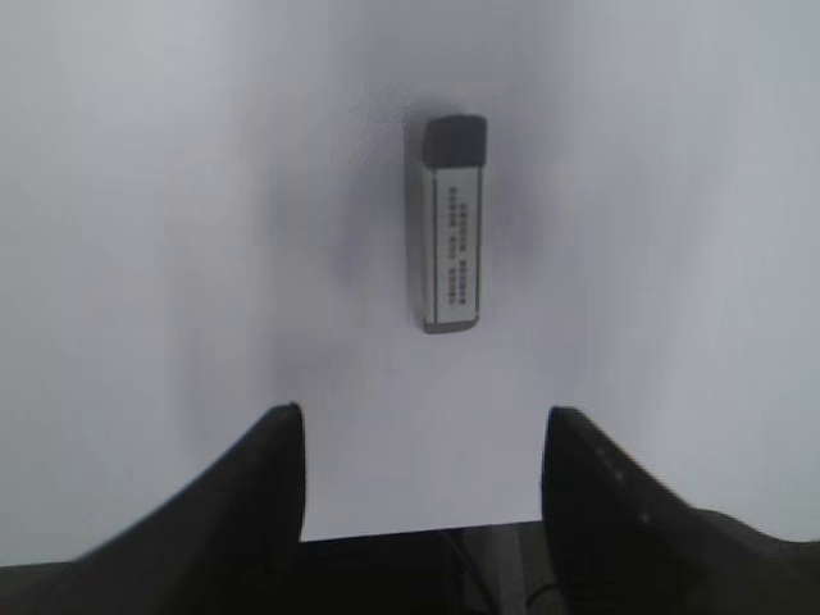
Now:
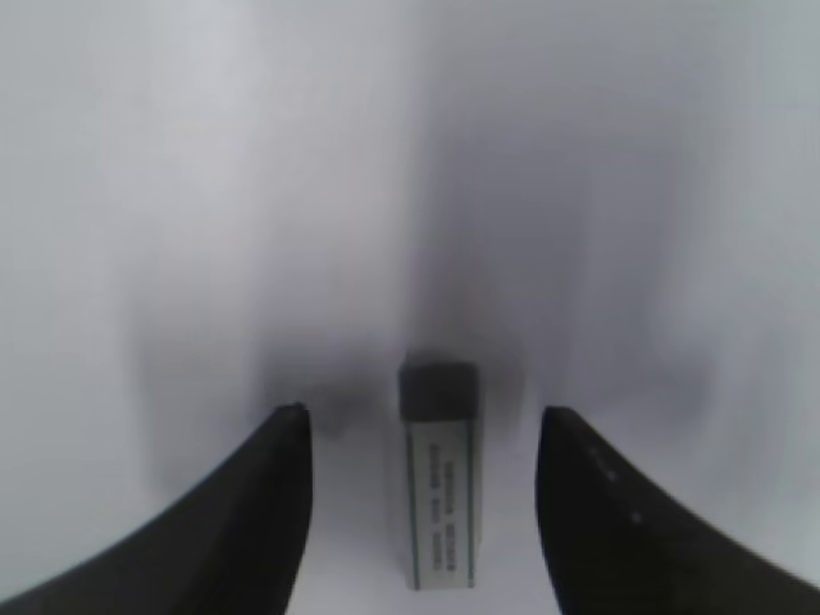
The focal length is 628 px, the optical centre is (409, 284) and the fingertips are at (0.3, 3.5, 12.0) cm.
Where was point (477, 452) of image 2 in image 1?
[484, 199]
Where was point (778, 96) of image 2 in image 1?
out of view
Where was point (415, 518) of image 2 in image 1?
[436, 253]
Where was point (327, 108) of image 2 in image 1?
out of view
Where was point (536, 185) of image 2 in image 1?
out of view
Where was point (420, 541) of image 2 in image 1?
[440, 275]
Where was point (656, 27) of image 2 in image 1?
out of view
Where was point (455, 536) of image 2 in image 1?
[466, 272]
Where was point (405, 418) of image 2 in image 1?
[429, 165]
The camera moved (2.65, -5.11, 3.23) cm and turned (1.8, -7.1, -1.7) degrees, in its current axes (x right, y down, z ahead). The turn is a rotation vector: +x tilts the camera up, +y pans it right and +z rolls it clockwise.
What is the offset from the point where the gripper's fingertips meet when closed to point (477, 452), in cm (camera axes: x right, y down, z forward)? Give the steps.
Match in image 1: (484, 199)
Lens distortion: small
With the camera's turn undone = (484, 199) rotated by (-1.8, 7.1, 1.7) degrees = (566, 221)
Shift in y = 221 - 452 = -231 px
Pixels from centre = 221 - 284 = -63 px
Depth = (focal length × move down - pixels from centre × move ahead) / shift = (628 × (-5.11) - (-63) × 3.23) / (-231) = (-3209.08 - (-203.49)) / (-231) = -3005.59 / (-231) = 13.0 cm
Right of the camera = (x - centre x) × depth / focal length = (477 - 409) × 13.0 / 628 = 1.4 cm
Down from the camera = (y - centre y) × depth / focal length = (452 - 284) × 13.0 / 628 = 3.5 cm
Offset = (right, down, depth) - fingertips = (1.4, 3.5, 13.0) - (0.3, 3.5, 12.0) = (1.1, 0.0, 1.0) cm
Would the fingertips close on that exact spot? maybe
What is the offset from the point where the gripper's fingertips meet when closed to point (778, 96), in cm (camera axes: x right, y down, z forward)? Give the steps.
Match in image 1: out of view, so can't triangulate
Depth ≈ 10.7 cm
Right of the camera = (x - centre x) × depth / focal length = (778 - 409) × 10.7 / 628 = 6.3 cm
Down from the camera = (y - centre y) × depth / focal length = (96 - 284) × 10.7 / 628 = -3.2 cm
Offset = (right, down, depth) - fingertips = (6.3, -3.2, 10.7) - (0.3, 3.5, 12.0) = (6.0, -6.7, -1.3) cm
Would the fingertips close on that exact spot? no
